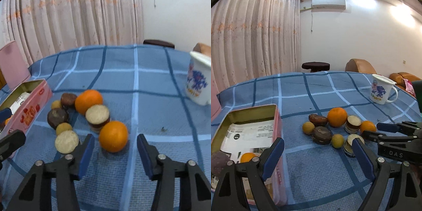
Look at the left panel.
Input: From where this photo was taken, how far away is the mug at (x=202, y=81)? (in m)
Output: 0.130 m
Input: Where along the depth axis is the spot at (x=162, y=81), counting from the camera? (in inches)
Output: 8.9 in
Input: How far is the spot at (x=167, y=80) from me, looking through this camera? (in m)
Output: 0.228 m
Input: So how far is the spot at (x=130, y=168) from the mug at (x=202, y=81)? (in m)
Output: 0.194 m
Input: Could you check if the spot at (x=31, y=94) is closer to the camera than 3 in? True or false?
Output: False
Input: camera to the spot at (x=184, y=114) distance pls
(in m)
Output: 0.151 m
